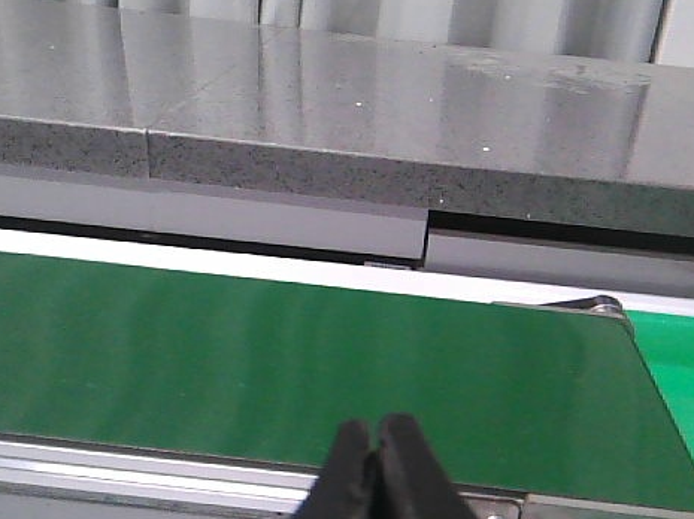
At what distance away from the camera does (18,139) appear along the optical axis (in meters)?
0.57

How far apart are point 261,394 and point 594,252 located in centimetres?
36.5

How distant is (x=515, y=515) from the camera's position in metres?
0.27

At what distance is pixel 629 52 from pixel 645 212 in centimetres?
61.4

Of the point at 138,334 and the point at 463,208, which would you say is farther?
the point at 463,208

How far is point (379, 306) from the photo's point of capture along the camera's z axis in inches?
15.68

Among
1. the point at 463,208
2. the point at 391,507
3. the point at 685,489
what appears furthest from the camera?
the point at 463,208

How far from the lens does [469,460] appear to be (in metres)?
0.29

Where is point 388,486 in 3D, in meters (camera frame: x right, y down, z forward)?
(0.005, 0.028, 0.089)

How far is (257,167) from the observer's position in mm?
571

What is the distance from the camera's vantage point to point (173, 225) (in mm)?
600

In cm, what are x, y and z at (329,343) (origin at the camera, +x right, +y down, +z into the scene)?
(-0.9, 4.2, 36.1)

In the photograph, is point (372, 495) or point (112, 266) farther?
point (112, 266)

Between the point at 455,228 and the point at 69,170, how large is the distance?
1.010 ft

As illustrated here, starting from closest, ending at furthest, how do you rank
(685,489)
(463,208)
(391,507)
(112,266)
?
(391,507) < (685,489) < (112,266) < (463,208)

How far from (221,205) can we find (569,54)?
2.364ft

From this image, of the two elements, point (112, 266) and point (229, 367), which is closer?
point (229, 367)

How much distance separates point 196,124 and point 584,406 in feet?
1.29

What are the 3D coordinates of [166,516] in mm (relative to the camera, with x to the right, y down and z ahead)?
(-81, 115, 331)

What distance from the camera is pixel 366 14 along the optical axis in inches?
44.81

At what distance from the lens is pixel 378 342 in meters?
0.37

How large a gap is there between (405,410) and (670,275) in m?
0.37

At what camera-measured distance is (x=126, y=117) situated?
0.60 metres
